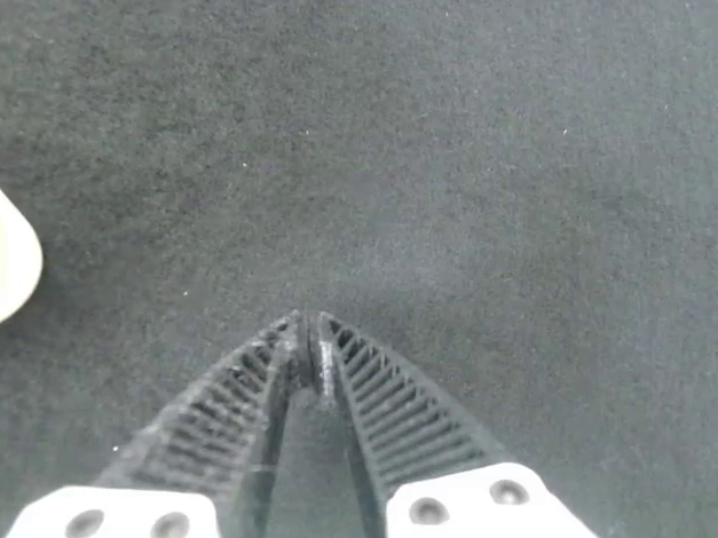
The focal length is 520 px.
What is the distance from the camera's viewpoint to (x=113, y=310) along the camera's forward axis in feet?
0.479

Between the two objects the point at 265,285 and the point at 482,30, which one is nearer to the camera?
the point at 265,285

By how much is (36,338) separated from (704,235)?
0.733 ft

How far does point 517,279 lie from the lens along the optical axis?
0.573ft

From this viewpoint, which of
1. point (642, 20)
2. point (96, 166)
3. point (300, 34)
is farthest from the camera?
point (642, 20)

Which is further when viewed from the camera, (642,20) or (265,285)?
(642,20)

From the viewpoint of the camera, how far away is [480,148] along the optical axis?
0.181 m

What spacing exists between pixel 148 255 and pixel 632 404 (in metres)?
0.162

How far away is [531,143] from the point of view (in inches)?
7.30

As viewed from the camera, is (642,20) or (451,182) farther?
(642,20)

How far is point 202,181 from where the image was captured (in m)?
0.158

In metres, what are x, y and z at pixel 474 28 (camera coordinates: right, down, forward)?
(0.042, -0.088, 0.189)

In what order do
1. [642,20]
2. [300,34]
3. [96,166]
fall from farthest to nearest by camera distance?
[642,20] > [300,34] > [96,166]

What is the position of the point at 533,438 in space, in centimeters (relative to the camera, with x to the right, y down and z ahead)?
(5.5, 5.3, 16.6)

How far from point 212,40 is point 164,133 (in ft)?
0.117

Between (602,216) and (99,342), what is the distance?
0.553 ft

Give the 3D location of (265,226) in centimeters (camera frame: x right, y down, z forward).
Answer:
(-2.9, -1.3, 16.0)

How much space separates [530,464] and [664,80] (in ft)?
0.506

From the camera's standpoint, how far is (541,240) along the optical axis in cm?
17.9

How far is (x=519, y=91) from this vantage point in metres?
0.188

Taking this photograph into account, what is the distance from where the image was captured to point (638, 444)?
173 millimetres

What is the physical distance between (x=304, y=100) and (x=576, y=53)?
10.7 cm

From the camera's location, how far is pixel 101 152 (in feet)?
0.502
